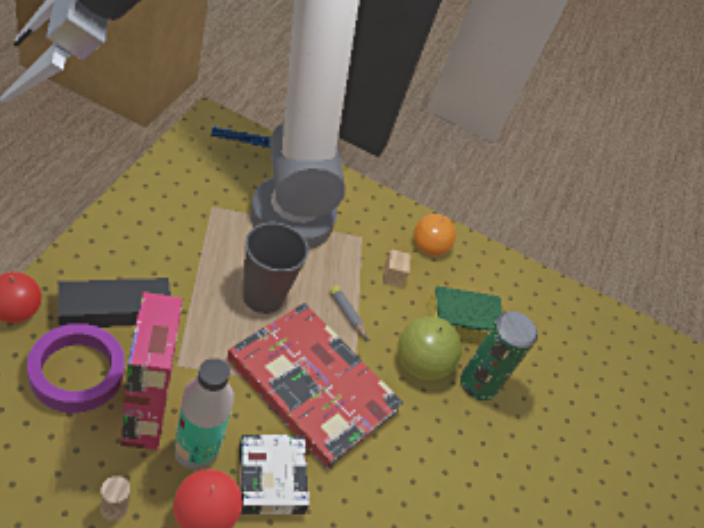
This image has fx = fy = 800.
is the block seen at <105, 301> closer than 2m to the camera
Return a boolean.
True

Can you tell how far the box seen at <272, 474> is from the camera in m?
0.872

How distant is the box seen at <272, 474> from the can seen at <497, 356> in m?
0.302

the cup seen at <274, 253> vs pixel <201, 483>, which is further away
cup seen at <274, 253>

